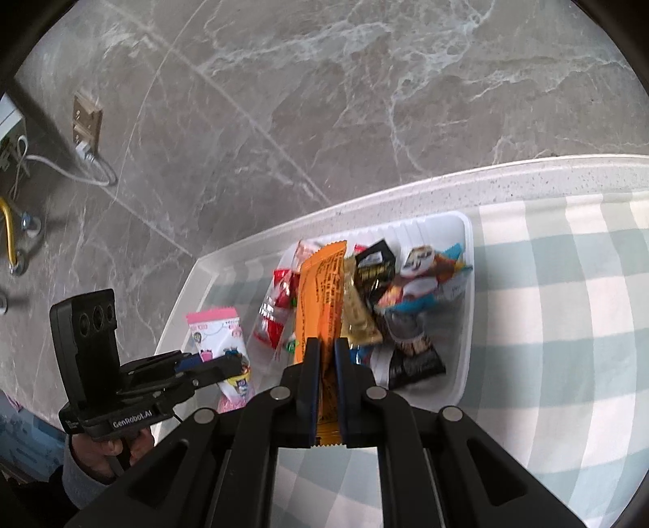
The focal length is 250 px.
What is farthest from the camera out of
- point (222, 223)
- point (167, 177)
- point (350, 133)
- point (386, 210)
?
point (222, 223)

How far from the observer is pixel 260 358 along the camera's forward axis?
0.998 ft

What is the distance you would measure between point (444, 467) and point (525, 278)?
200mm

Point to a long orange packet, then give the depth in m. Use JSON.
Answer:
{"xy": [321, 284], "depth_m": 0.144}

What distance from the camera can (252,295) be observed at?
43.5 centimetres

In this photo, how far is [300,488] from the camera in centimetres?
18.9

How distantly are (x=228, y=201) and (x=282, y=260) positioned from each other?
130 millimetres

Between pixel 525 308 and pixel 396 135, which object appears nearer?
pixel 525 308

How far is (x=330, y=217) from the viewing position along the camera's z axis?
31.4cm

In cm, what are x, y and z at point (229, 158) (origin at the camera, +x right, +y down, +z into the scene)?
(-12.4, -15.7, 27.7)

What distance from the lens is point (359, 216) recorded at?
0.972ft

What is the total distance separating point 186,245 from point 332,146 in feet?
1.574

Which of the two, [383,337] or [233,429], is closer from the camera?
[233,429]

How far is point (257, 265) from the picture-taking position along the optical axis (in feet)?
1.511

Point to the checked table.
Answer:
[568,324]

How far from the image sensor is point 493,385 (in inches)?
5.89

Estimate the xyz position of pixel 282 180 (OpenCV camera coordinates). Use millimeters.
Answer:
(-54, -126, 295)

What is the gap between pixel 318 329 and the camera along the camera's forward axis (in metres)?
0.126

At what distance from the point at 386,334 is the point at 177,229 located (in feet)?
1.663
